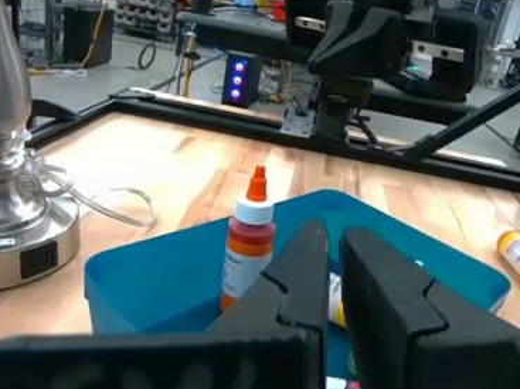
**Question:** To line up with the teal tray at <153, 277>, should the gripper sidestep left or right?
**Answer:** Left.

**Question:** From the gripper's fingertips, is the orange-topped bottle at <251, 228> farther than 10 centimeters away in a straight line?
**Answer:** Yes.

